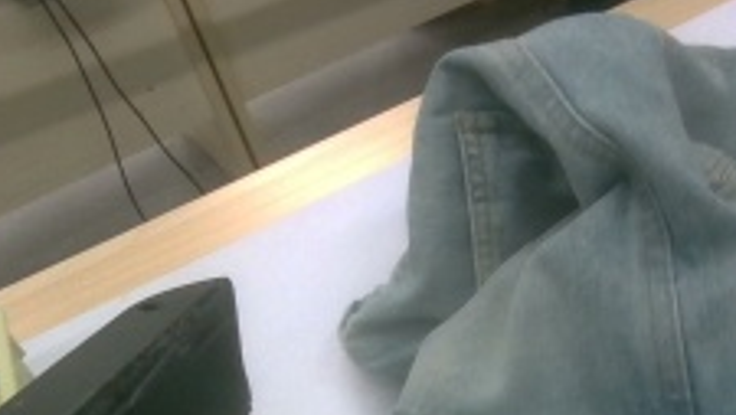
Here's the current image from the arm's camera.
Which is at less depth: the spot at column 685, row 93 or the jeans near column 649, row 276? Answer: jeans near column 649, row 276
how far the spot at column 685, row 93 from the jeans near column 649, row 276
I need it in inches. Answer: 3.9
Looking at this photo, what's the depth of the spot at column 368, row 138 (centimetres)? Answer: 53.4
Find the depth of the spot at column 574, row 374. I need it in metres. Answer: 0.236
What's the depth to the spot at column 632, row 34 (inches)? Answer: 10.2
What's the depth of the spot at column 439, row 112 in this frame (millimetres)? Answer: 300
